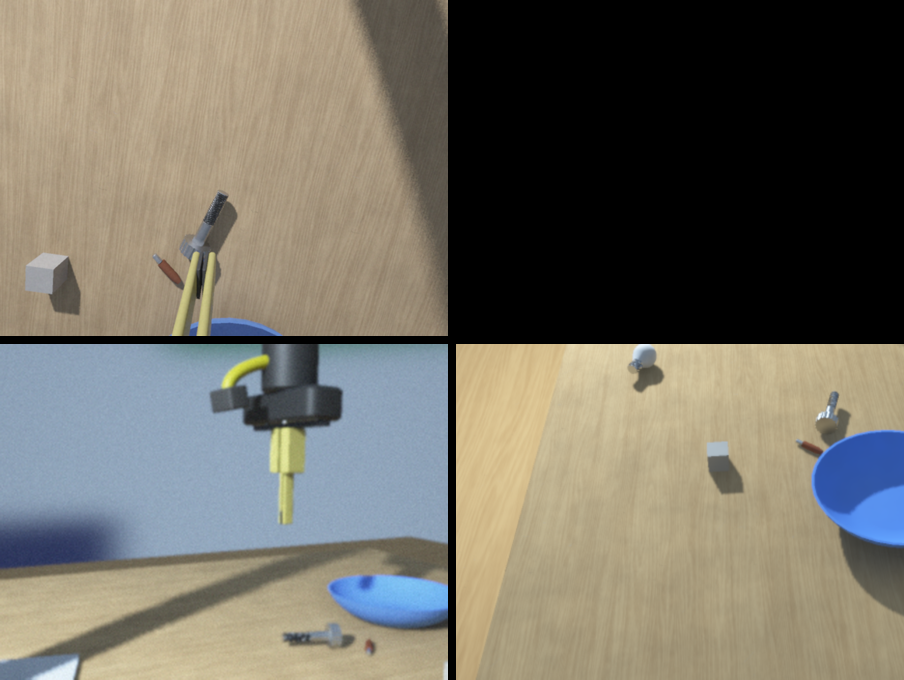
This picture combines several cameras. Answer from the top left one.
The surface at (232, 261) is at a depth of 29.6 cm.
The plug at (167, 269) is at a depth of 28.9 cm.
The block at (46, 273) is at a depth of 27.2 cm.
The bolt at (205, 228) is at a depth of 26.9 cm.
The surface at (447, 28) is at a depth of 25.4 cm.
The surface at (329, 291) is at a depth of 30.1 cm.
The depth of the surface at (63, 209) is 28.8 cm.
